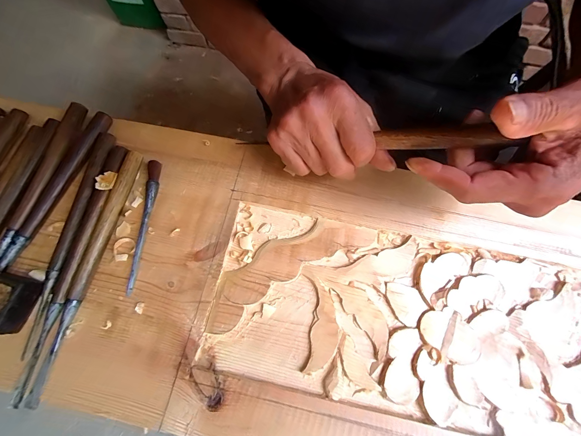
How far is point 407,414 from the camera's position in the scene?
0.240 meters

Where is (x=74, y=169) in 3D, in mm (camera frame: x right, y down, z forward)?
(-244, -54, 306)

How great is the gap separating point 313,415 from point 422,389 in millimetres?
100

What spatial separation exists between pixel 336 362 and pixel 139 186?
27.9 centimetres

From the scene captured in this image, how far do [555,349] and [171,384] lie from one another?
1.179ft

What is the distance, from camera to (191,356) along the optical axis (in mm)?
251

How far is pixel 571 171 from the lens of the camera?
6.65 inches

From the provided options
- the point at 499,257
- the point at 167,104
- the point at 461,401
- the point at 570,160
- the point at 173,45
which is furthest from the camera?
the point at 173,45

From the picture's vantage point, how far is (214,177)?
1.022 feet

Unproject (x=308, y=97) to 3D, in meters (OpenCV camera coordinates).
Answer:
(0.018, -0.119, 0.269)

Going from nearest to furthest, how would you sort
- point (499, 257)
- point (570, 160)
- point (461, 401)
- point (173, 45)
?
point (570, 160)
point (461, 401)
point (499, 257)
point (173, 45)

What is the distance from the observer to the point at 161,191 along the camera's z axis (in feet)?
0.998

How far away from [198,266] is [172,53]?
1299 mm

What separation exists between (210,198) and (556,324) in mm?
374

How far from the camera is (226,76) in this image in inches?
47.39

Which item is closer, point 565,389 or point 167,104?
point 565,389

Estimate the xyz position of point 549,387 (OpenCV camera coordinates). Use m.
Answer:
(0.233, 0.152, 0.244)

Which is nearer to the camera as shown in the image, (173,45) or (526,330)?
(526,330)

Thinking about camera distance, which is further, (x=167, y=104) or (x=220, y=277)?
(x=167, y=104)

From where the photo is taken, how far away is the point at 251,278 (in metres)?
0.276

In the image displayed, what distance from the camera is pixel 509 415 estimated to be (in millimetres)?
236

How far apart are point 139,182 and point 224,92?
1.015 m

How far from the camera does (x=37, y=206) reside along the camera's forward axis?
0.291 m
